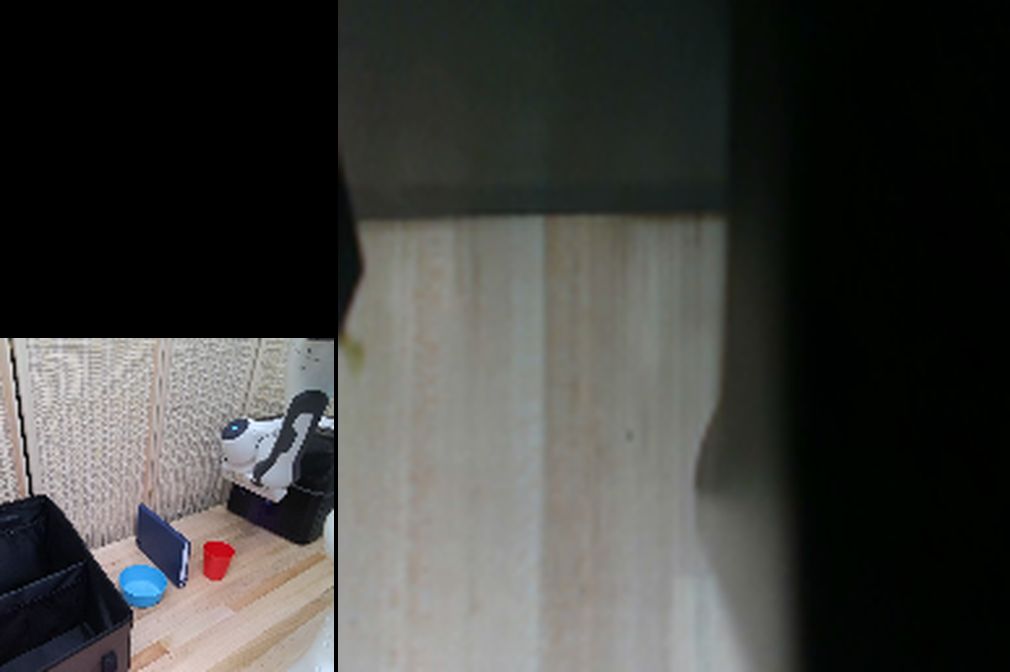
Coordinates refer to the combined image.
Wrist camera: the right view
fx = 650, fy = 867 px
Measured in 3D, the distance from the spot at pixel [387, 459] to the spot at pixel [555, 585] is 4.8 centimetres.
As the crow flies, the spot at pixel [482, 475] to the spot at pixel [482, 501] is 0.5 centimetres.
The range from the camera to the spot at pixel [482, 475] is 16.3 centimetres.
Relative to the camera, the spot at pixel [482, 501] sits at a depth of 16.2 centimetres.
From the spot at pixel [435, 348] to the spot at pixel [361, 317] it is 2.0 centimetres.
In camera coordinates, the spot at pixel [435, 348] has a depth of 16.5 centimetres.
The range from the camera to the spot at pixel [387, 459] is 16.4 centimetres.
